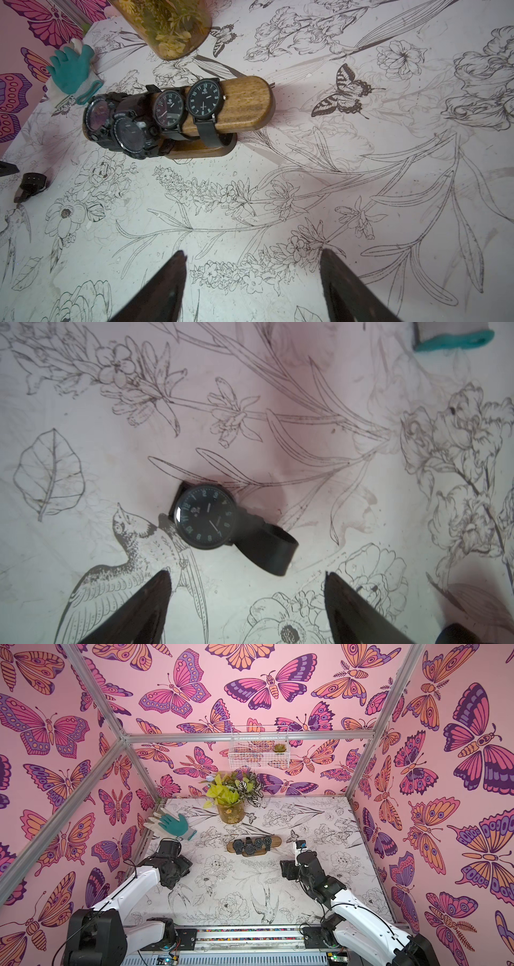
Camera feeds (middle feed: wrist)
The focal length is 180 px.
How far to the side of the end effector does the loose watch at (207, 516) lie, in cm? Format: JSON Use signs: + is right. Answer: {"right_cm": -2.5}
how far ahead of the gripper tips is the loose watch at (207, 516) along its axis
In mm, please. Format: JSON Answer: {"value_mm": 27}
